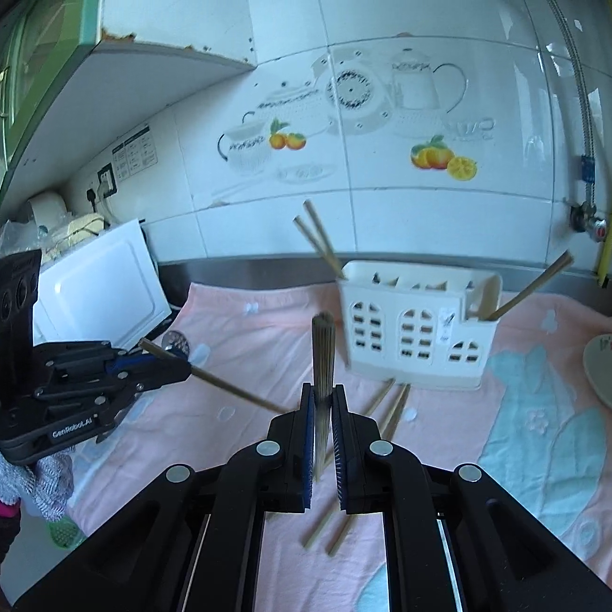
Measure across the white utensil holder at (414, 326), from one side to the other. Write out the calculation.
Physical size: about 15.5 cm
Edge pixels: (411, 384), (421, 264)
Size in pixels = sqrt((421 - 411)^2 + (384 - 264)^2) = 120 px
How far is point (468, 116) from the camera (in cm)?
29.4
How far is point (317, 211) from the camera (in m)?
0.464
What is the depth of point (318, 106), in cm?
35.7
